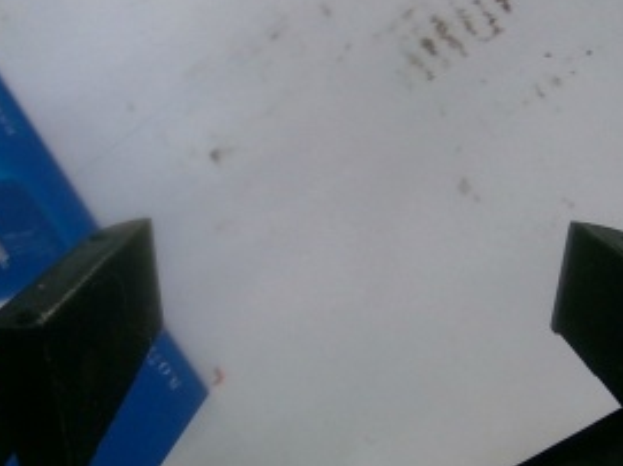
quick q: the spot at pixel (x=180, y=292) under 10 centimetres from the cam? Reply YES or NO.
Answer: NO
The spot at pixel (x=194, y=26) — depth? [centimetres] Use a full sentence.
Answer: Relative to the camera, the spot at pixel (x=194, y=26) sits at a depth of 28.3 centimetres.
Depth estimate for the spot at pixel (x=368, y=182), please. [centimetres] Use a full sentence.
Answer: The spot at pixel (x=368, y=182) sits 28.6 centimetres from the camera.
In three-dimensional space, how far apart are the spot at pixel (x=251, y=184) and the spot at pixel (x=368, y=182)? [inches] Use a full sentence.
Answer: In the real scene, the spot at pixel (x=251, y=184) and the spot at pixel (x=368, y=182) are separated by 2.7 inches, point to point.
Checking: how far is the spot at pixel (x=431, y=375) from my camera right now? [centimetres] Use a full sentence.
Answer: Relative to the camera, the spot at pixel (x=431, y=375) sits at a depth of 29.9 centimetres.
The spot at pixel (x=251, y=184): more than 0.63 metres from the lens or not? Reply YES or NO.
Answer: NO
